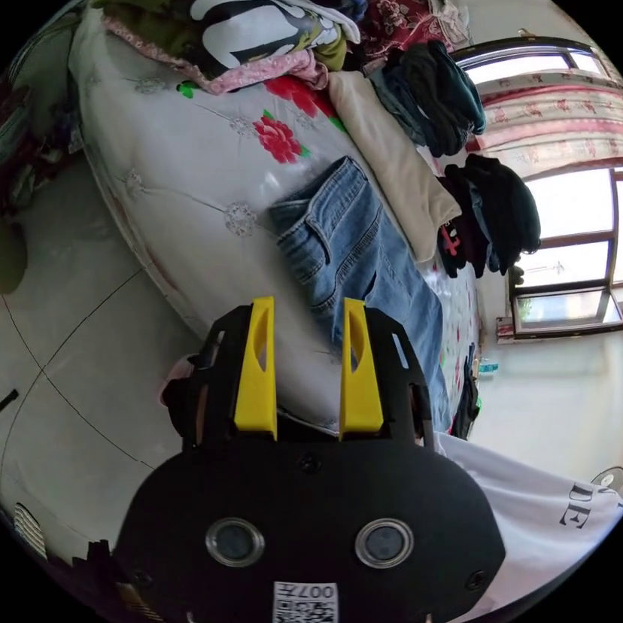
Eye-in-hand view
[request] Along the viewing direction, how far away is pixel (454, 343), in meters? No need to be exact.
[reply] Roughly 0.88 meters.
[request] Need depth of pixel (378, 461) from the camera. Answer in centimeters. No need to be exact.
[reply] Roughly 5 centimeters.
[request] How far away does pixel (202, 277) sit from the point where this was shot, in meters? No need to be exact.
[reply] Roughly 0.18 meters.
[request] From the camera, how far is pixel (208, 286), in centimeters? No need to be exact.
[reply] Roughly 18 centimeters.
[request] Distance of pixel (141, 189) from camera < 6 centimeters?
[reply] No.
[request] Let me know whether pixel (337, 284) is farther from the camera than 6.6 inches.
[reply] Yes.
